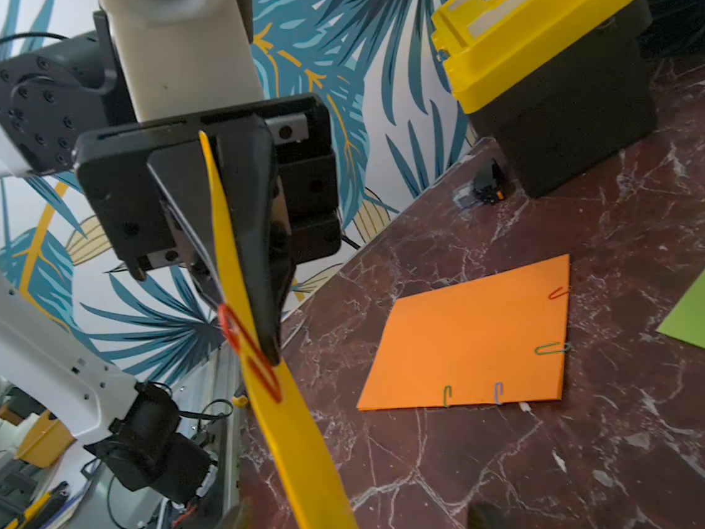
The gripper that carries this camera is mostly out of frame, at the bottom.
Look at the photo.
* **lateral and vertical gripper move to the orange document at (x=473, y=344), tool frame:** right 11cm, then down 14cm
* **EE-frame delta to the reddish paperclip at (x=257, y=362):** left 2cm, then up 3cm, then forward 2cm
